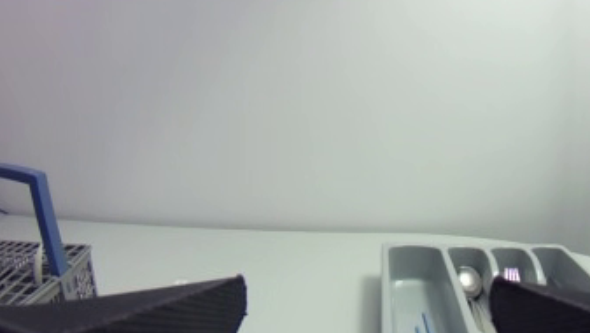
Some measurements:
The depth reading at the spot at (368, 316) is 45.9 centimeters.
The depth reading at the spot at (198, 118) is 81.4 centimeters.
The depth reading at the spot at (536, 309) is 7.6 centimeters.
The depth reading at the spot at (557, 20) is 68.6 centimeters.
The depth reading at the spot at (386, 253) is 51.9 centimeters.
